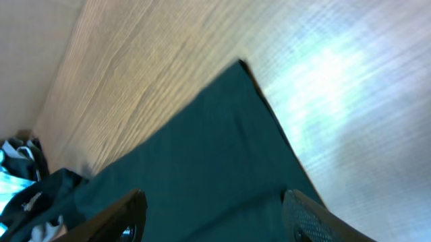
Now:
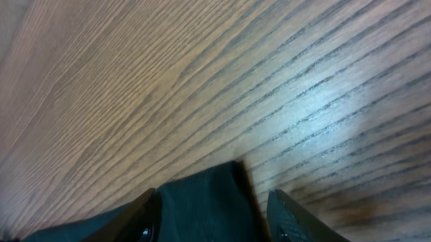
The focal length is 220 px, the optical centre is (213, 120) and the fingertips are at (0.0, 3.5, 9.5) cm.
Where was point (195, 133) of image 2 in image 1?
[217, 56]
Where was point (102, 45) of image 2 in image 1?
[146, 21]
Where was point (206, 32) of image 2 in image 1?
out of view
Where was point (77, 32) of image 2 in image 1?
[126, 16]
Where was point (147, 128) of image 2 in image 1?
[186, 63]
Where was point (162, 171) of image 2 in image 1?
[199, 86]
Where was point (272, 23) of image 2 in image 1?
out of view
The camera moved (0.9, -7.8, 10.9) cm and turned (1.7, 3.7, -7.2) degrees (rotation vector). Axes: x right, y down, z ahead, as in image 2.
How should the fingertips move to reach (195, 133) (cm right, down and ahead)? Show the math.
In image 1: (217, 56)
Lens distortion: small
Corrected for the turn = (217, 56) rotated by (-1.7, -3.7, 7.2) degrees = (210, 63)
Disparity in y = 63 − 133 = -70 px
Pixels from centre = 63 − 120 = -57 px
Depth = (focal length × move down − pixels from centre × move ahead) / disparity = (220 × (-7.8) − (-57) × 10.9) / (-70) = (-1716 − (-621.3)) / (-70) = -1094.7 / (-70) = 15.6 cm
Right of the camera = (x − centre x) × depth / focal length = (195 − 213) × 15.6 / 220 = -1.3 cm
Down from the camera = (y − centre y) × depth / focal length = (133 − 120) × 15.6 / 220 = 0.9 cm
From the fingertips = (right, down, depth) − fingertips = (-1.3, 0.9, 15.6) − (0.0, 3.5, 9.5) = (-1.3, -2.6, 6.1) cm
If I closed now, would that point be between the fingertips? no
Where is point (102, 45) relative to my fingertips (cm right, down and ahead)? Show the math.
In image 1: (146, 21)
Lens distortion: small
Corrected for the turn = (146, 21) rotated by (-1.7, -3.7, 7.2) degrees = (144, 18)
Disparity in x = 144 − 102 = 42 px
Pixels from centre = 144 − 213 = -69 px
Depth = (focal length × move right − pixels from centre × move ahead) / disparity = (220 × 0.9 − (-69) × 10.9) / 42 = (198 − (-752.1)) / 42 = 950.1 / 42 = 22.6 cm
Right of the camera ≈ -11.6 cm
Down from the camera ≈ -7.8 cm
From the fingertips = (right, down, depth) − fingertips = (-11.6, -7.8, 22.6) − (0.0, 3.5, 9.5) = (-11.6, -11.3, 13.1) cm
If I closed now, would that point be between the fingertips? no
